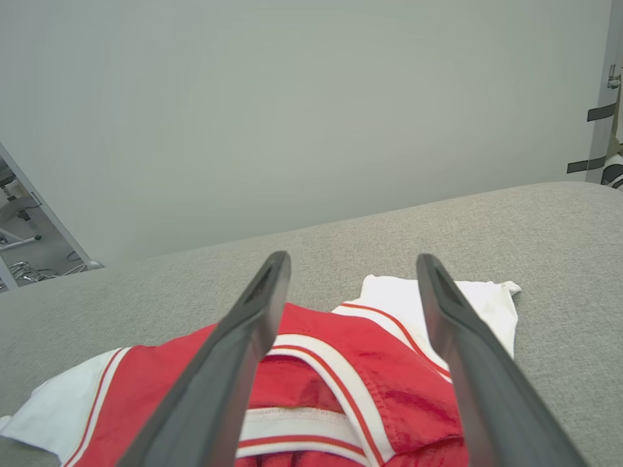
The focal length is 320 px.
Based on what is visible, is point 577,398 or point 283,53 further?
point 283,53

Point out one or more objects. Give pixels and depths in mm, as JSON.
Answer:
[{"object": "pale wall panel", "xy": [252, 117], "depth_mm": 605}, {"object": "garment", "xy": [343, 389], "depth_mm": 186}]

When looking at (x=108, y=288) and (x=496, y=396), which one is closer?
(x=496, y=396)

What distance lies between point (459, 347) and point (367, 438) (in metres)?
0.132

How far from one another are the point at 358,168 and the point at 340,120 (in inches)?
3.92

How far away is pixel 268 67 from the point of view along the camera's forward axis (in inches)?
21.71

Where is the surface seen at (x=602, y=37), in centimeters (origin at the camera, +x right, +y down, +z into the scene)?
(44.7, -30.3, 43.0)

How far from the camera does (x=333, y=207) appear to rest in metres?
0.678

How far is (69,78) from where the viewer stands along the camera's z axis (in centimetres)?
62.9

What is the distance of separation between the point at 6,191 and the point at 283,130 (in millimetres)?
2777

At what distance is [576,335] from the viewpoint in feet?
0.674

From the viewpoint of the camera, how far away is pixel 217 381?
6.6 centimetres

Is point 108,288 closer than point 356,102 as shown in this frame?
Yes

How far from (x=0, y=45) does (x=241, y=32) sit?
0.482 m

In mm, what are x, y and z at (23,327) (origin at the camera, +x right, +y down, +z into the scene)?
(-376, 123, 436)

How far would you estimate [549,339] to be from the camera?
0.684ft

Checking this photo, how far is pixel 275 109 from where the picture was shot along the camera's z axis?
58.9 centimetres

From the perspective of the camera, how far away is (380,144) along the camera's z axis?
587 mm
